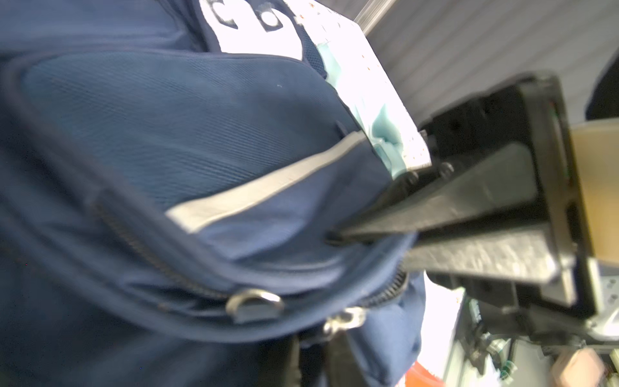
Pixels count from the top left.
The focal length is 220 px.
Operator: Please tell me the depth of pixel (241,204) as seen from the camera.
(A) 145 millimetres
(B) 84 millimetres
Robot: B
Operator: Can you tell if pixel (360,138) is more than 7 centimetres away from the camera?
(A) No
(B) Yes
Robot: B
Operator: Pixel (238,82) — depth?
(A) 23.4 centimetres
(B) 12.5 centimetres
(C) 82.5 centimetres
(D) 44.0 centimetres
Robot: B
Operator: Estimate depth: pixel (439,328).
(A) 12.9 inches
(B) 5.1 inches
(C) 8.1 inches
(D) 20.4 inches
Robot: A
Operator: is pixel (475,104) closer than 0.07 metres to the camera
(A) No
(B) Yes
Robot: A
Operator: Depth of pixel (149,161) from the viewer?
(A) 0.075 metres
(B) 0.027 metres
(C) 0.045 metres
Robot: A
